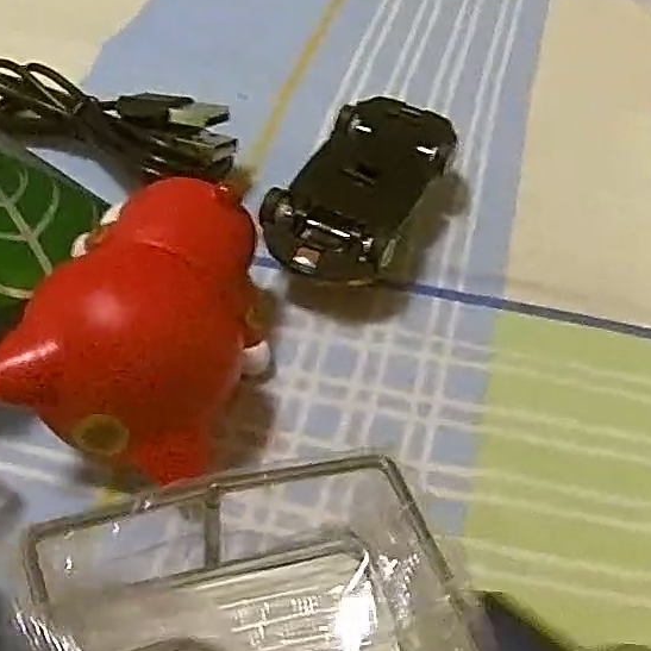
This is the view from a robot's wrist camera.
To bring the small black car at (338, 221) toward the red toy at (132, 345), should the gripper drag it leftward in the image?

yes

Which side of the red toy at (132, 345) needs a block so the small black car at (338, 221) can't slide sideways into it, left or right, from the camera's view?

right

